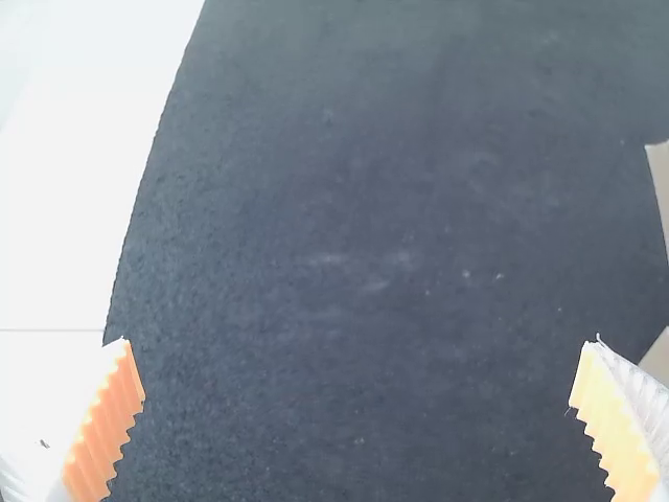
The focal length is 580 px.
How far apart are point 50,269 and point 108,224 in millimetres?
73

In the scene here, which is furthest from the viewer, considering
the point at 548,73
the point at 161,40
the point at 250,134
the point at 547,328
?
the point at 161,40

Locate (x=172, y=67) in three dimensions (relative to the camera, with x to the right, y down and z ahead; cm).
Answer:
(-23.1, -23.9, 64.2)

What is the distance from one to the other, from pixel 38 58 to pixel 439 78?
62.1cm

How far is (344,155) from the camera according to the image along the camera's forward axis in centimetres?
52.2

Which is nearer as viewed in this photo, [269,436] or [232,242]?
[269,436]

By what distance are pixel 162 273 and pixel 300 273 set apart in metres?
0.115

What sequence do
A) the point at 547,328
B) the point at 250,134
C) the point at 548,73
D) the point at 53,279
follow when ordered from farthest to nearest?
the point at 548,73
the point at 250,134
the point at 53,279
the point at 547,328

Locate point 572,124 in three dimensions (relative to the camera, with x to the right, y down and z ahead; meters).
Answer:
(0.221, -0.142, 0.551)

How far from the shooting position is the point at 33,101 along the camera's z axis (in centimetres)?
64.1

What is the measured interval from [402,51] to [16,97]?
0.549 metres

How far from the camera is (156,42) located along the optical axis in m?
0.688

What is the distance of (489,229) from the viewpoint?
46.8cm

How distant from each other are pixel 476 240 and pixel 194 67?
0.396 metres

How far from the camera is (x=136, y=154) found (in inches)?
21.61

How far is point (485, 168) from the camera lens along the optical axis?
51.1 centimetres

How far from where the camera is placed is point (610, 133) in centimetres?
54.4

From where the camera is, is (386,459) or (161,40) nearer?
(386,459)

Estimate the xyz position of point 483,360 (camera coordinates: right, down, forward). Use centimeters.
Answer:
(8.7, 7.0, 39.8)

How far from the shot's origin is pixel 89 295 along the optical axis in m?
0.452

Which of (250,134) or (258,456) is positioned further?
(250,134)

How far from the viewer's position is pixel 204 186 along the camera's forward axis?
50.3 centimetres

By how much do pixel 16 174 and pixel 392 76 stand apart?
45.0cm
